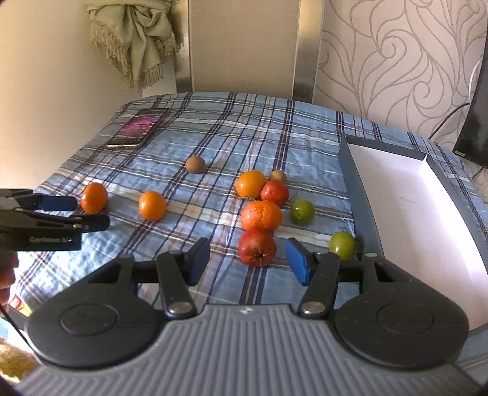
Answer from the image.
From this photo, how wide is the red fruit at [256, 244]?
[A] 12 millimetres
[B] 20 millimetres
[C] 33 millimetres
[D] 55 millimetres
[C] 33 millimetres
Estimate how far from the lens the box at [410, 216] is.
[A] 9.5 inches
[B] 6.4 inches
[A] 9.5 inches
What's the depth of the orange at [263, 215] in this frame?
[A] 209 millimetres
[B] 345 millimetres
[A] 209 millimetres
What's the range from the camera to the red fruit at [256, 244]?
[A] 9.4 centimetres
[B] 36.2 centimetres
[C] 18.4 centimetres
[C] 18.4 centimetres
